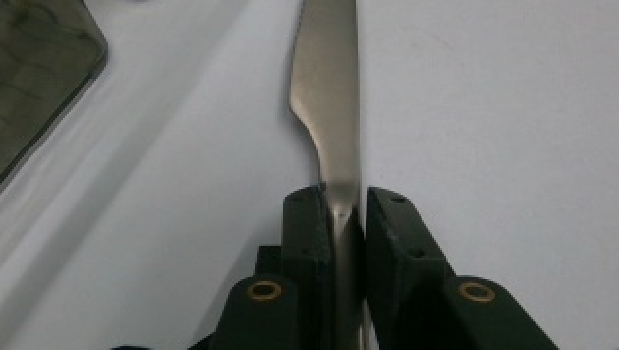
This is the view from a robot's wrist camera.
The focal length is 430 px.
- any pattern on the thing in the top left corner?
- Yes, it has faint dark lines across its surface.
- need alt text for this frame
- A metal knife between two black gripper fingers over a white surface.
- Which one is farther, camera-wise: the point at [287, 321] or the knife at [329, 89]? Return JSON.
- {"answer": "knife at [329, 89]"}
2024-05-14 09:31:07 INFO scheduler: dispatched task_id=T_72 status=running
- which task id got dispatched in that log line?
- The dispatched task id is T_72.
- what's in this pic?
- A wrist-camera style view of a silver knife between black gripper jaws, with a white surface below and the corner of a dark grey-green object at the top left.
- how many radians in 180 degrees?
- π, about 3.14 rad
